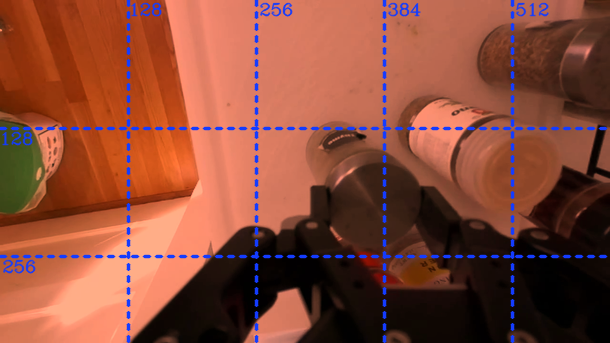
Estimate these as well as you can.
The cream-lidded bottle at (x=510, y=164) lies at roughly 163 mm from the camera.
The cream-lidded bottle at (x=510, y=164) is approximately 44 mm in width.
